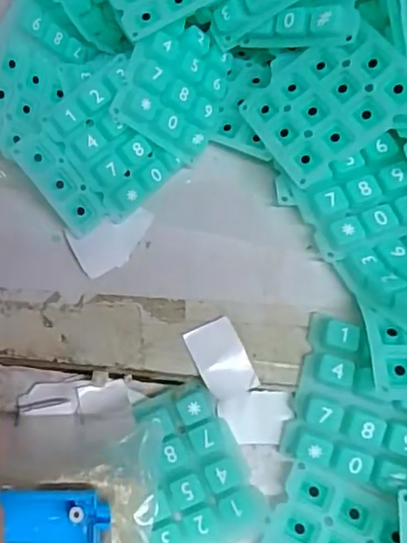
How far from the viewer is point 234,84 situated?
10.58 inches

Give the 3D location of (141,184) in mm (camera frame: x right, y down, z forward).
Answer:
(-29, -39, 248)

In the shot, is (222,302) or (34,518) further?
(222,302)

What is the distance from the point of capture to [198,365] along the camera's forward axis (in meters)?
0.235

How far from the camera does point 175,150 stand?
24.9cm

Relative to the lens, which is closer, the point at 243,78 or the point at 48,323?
the point at 48,323

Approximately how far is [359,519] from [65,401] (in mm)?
117

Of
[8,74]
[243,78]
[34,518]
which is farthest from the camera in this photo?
[243,78]

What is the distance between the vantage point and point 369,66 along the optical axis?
23.5cm

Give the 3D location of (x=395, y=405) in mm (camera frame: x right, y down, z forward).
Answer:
(68, 48, 235)

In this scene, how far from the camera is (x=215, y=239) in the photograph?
25.7cm

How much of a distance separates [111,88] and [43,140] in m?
0.037

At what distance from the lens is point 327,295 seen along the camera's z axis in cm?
25.2

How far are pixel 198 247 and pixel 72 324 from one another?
65mm

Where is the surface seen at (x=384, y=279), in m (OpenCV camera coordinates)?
(0.067, 0.001, 0.237)

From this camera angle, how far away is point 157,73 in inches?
9.03

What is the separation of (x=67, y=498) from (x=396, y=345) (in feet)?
0.419

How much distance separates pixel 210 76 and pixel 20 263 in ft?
0.394

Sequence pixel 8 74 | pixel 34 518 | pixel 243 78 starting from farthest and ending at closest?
1. pixel 243 78
2. pixel 8 74
3. pixel 34 518

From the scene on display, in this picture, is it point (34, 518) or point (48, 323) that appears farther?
point (48, 323)

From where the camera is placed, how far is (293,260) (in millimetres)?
257

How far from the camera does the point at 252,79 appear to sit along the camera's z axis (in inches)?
10.64

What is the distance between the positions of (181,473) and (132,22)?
183 mm
